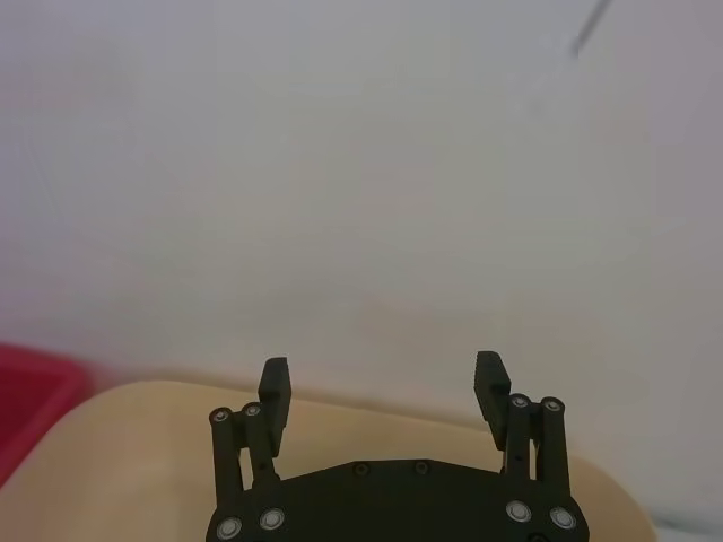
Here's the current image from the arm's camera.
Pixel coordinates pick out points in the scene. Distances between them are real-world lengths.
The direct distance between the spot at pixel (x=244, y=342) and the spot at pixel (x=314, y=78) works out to 16 centimetres.
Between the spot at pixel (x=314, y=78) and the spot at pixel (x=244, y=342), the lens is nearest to the spot at pixel (x=314, y=78).
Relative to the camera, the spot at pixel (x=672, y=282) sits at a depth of 22 centimetres.
